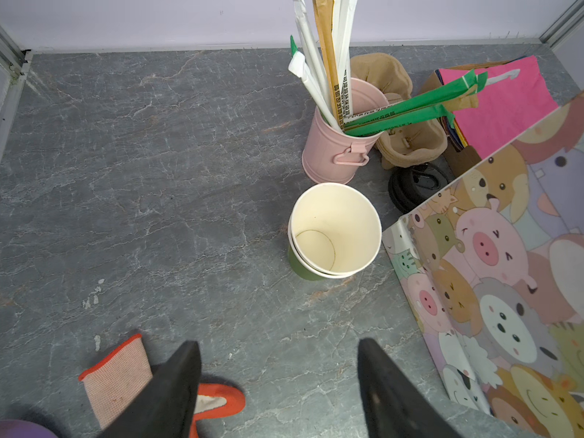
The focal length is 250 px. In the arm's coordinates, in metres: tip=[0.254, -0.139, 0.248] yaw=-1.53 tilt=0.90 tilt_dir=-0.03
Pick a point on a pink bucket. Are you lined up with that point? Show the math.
Pink bucket: at (336, 151)
Going straight down, the gripper lands at: (254, 341)
Gap right in the image ≈ 0.096 m
Gap up in the image ≈ 0.211 m
Image right, in the arm's axes = (cos(yaw), sin(yaw)) = (cos(-1.53), sin(-1.53)) = (0.041, -0.999)
Image up, in the arm's axes = (-sin(yaw), cos(yaw)) = (0.999, 0.041)
Move = gap right · image right + gap up · image up = 0.096 · (0.041, -0.999) + 0.211 · (0.999, 0.041) = (0.215, -0.087) m
New position = tip + move = (0.254, -0.139) + (0.215, -0.087) = (0.469, -0.226) m
Distance to move = √(0.215² + (-0.087)²) = 0.232 m
Lined up (within 0.02 m)? 0.232 ≥ 0.02, so no
